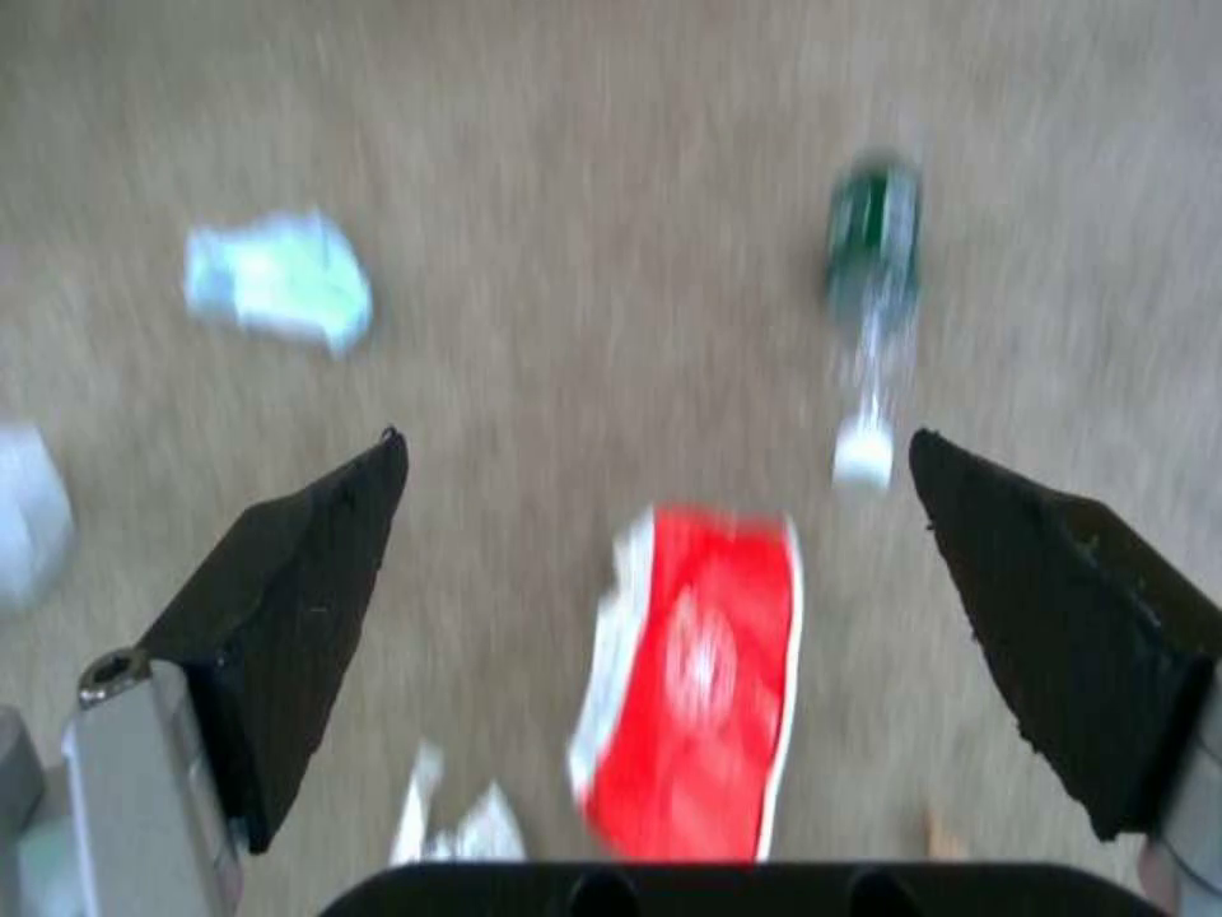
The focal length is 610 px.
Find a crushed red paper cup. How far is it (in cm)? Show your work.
Location: (681, 736)
Edges: (591, 674), (793, 701)
Size in the image = √((793 - 591)² + (701 - 674)²) = 204 px
True size ≈ 9.5 cm
Distance from the camera = focal length · true size / size in the image = 610 · 9.5 / 204 = 28.4 cm
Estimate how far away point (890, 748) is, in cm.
31.3
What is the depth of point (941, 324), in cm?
39.7
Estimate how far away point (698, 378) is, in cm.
38.1
